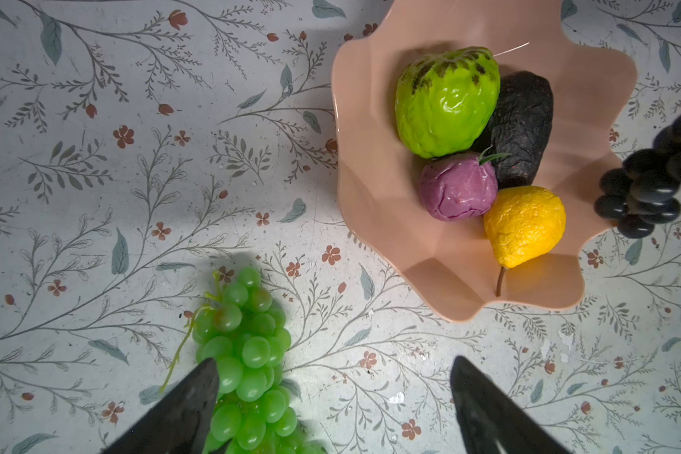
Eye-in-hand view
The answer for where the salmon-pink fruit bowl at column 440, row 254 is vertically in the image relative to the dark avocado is down.
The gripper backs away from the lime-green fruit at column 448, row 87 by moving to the left.
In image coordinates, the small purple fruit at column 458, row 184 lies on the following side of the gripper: right.
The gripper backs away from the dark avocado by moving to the left.
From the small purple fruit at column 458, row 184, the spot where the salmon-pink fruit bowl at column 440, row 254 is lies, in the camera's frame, 0 inches left, 2 inches down and 1 inch forward.
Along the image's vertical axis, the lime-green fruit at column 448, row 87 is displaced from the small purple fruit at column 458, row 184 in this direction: up.
